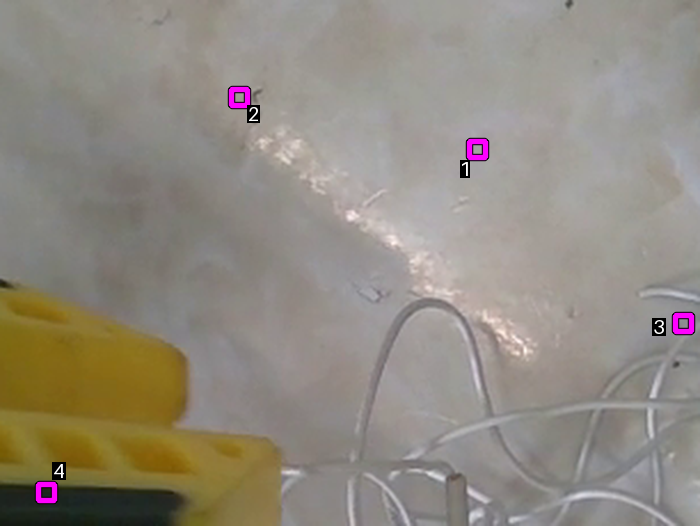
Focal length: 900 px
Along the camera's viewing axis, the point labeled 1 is 0.212 metres out.
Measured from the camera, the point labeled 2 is 0.229 metres away.
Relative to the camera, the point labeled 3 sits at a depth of 0.196 metres.
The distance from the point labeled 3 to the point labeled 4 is 0.144 metres.
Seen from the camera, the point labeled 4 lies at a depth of 0.101 metres.
